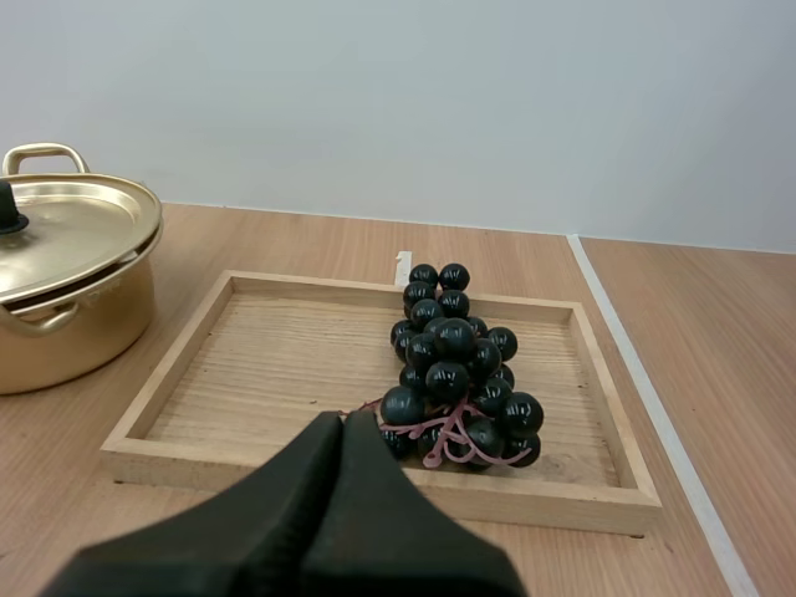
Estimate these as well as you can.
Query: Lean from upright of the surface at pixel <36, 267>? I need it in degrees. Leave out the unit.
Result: 84
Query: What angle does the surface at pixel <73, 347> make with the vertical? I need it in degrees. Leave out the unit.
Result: 15
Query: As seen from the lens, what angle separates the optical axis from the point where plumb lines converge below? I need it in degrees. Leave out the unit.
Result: 54
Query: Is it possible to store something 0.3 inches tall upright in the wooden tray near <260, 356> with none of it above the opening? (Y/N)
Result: Y
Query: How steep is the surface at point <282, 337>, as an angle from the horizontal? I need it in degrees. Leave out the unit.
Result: 1
